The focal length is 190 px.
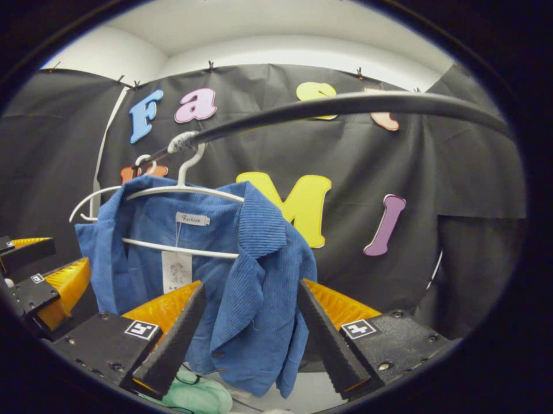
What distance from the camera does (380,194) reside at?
668mm

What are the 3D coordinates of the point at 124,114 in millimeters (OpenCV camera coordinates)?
(-863, -649, 674)

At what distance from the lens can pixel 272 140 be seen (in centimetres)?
69.6

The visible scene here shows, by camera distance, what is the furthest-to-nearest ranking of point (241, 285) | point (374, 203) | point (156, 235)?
point (374, 203)
point (156, 235)
point (241, 285)

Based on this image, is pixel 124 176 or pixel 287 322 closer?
pixel 287 322

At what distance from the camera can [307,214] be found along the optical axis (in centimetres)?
66.0

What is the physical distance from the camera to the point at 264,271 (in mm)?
215

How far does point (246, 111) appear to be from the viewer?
0.708 metres

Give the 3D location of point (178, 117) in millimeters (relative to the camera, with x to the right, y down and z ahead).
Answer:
(-443, -495, 689)

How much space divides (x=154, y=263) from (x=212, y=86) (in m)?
0.937

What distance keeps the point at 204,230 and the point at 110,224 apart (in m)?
0.145

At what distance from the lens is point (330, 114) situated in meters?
0.117

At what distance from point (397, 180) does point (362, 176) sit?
178 millimetres

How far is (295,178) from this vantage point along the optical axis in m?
0.676

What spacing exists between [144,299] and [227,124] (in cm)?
36.3

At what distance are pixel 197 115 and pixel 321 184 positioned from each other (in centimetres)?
64.0

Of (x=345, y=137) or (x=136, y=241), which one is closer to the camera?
(x=136, y=241)

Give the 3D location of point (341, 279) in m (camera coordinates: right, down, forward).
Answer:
(0.278, 0.336, 0.681)

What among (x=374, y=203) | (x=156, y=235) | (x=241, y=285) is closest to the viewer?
(x=241, y=285)

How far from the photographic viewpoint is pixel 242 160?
2.227 ft

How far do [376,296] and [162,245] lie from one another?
2.950ft

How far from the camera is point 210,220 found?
255mm

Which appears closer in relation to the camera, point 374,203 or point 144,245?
point 144,245
